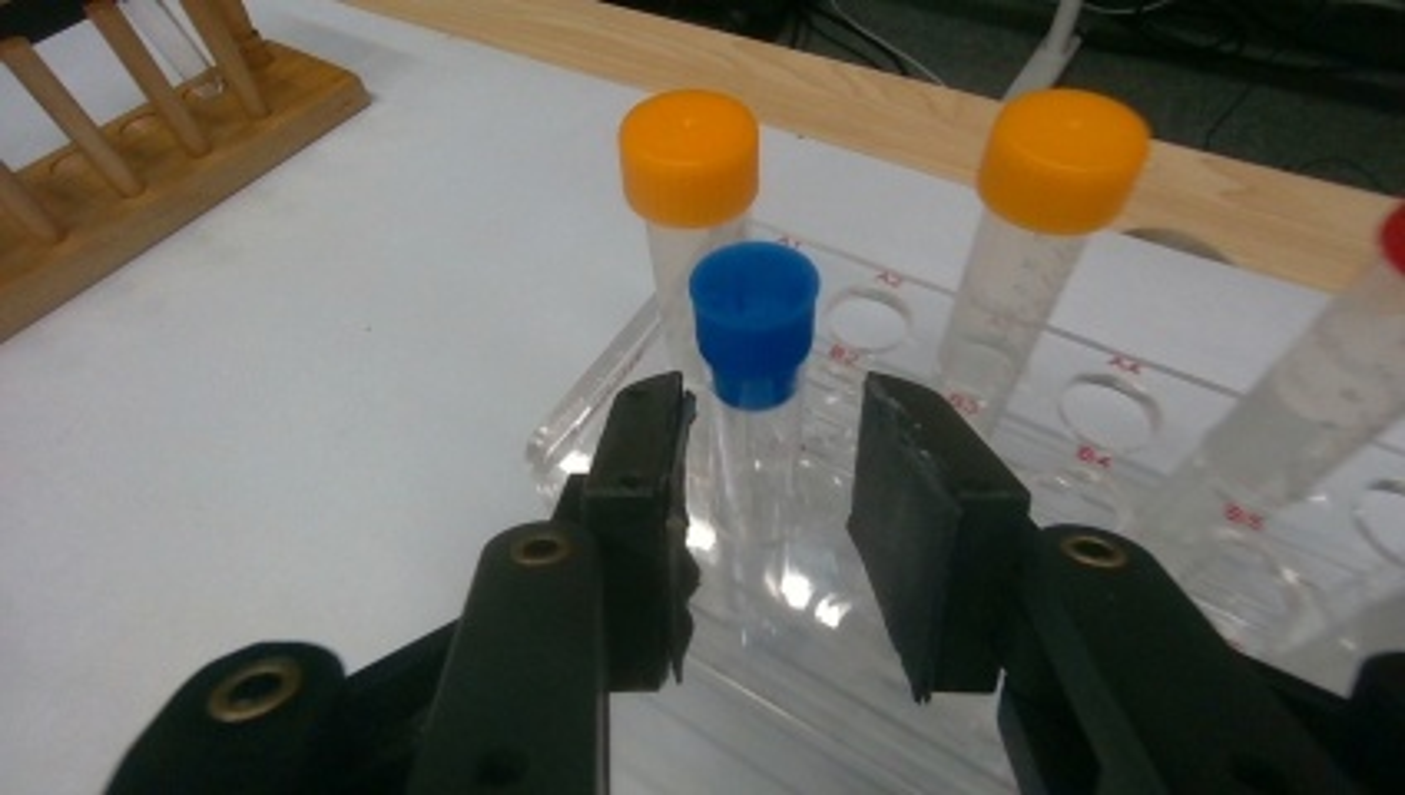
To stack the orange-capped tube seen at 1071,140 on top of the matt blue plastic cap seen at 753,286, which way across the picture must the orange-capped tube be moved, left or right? Left.
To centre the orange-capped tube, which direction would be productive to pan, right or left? Right.
